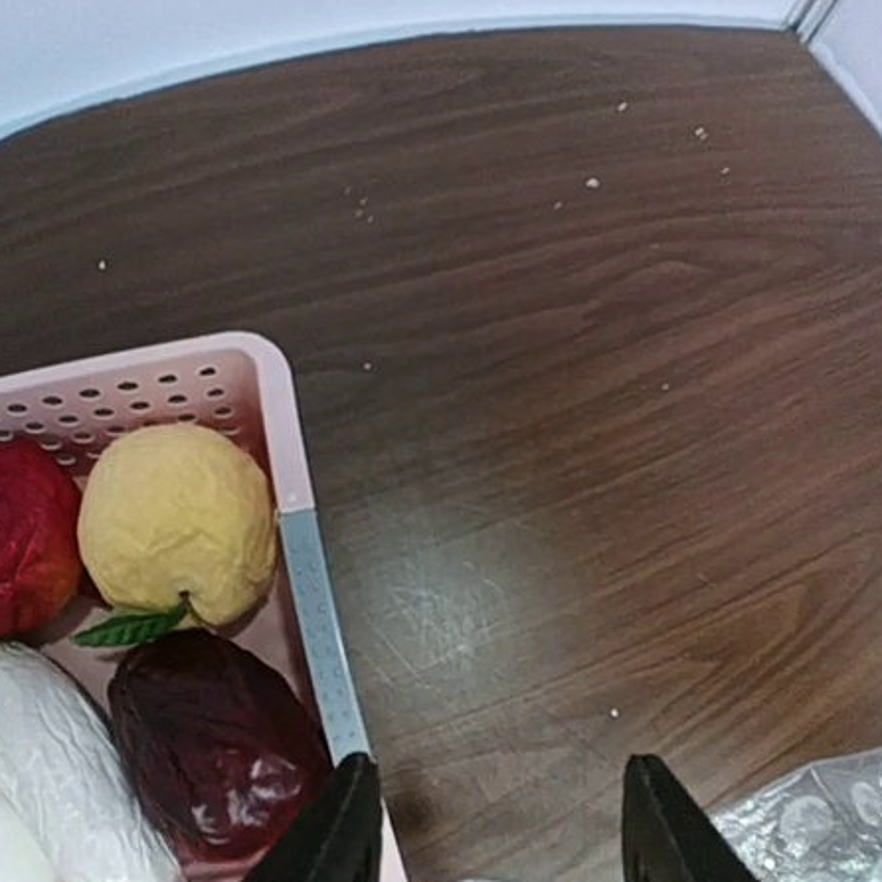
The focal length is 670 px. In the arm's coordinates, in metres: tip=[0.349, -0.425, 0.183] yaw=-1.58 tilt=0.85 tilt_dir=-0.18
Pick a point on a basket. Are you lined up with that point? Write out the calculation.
Basket: at (226, 382)
Spot straight below the gripper: (416, 738)
Gap right in the picture ≈ -0.078 m
Gap up in the picture ≈ 0.115 m
Picture right, in the arm's axes = (cos(yaw), sin(yaw)) = (cos(-1.58), sin(-1.58)) = (-0.009, -1.000)
Picture up, in the arm's axes = (-sin(yaw), cos(yaw)) = (1.000, -0.009)
Move = gap right * picture right + gap up * picture up = -0.078 * (-0.009, -1.000) + 0.115 * (1.000, -0.009) = (0.116, 0.077) m
Target = tip + move = (0.349, -0.425) + (0.116, 0.077) = (0.465, -0.348) m
Distance to move = sqrt(0.116^2 + 0.077^2) = 0.139 m
Lined up (within 0.02 m)? 0.139 >= 0.02, so no
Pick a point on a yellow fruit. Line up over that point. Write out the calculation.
Yellow fruit: at (176, 519)
Spot straight below the gripper: (416, 738)
Gap right in the picture ≈ -0.086 m
Gap up in the picture ≈ 0.064 m
Picture right, in the arm's axes = (cos(yaw), sin(yaw)) = (cos(-1.58), sin(-1.58)) = (-0.009, -1.000)
Picture up, in the arm's axes = (-sin(yaw), cos(yaw)) = (1.000, -0.009)
Move = gap right * picture right + gap up * picture up = -0.086 * (-0.009, -1.000) + 0.064 * (1.000, -0.009) = (0.065, 0.085) m
Target = tip + move = (0.349, -0.425) + (0.065, 0.085) = (0.414, -0.340) m
Distance to move = sqrt(0.065^2 + 0.085^2) = 0.107 m
Lined up before the move (within 0.02 m)? 0.107 >= 0.02, so no
